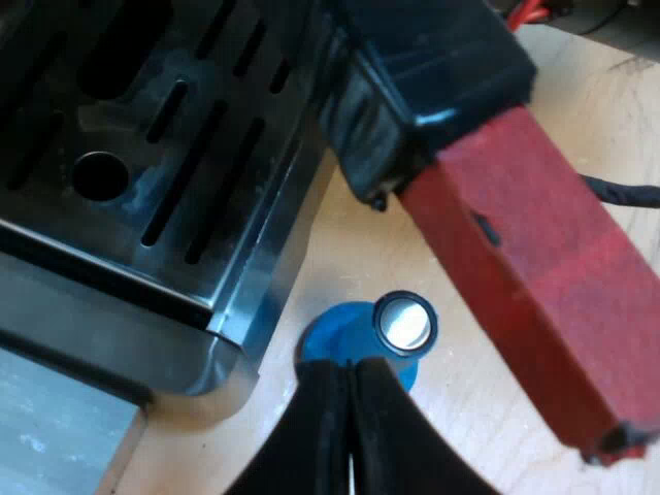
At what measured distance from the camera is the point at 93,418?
7.87 inches

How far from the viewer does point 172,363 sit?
209 mm

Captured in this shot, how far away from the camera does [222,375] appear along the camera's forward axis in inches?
8.38

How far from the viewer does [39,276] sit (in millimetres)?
207

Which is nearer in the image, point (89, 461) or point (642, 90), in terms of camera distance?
point (89, 461)

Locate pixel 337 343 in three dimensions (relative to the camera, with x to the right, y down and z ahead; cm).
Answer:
(0.0, 3.3, 25.7)

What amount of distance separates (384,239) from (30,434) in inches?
6.74

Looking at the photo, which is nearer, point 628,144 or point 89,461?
point 89,461

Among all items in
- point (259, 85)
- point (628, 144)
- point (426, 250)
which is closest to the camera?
point (259, 85)

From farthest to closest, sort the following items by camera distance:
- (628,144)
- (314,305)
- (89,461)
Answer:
1. (628,144)
2. (314,305)
3. (89,461)

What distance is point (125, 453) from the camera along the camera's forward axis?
0.221m

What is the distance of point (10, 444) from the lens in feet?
0.631

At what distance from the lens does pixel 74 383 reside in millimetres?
202

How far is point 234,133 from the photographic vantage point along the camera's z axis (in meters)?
0.238

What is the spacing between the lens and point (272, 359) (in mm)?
269

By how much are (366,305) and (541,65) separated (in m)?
0.191

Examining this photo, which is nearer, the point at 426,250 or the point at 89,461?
the point at 89,461

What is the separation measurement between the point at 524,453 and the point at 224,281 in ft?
0.522

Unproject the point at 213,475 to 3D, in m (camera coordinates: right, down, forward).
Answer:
(-0.049, 0.084, 0.249)

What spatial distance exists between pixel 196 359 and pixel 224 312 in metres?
0.018

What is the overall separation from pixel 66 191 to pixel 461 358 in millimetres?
181

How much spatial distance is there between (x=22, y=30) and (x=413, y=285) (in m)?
0.191

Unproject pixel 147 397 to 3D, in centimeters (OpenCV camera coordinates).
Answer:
(-6.5, 4.6, 21.4)
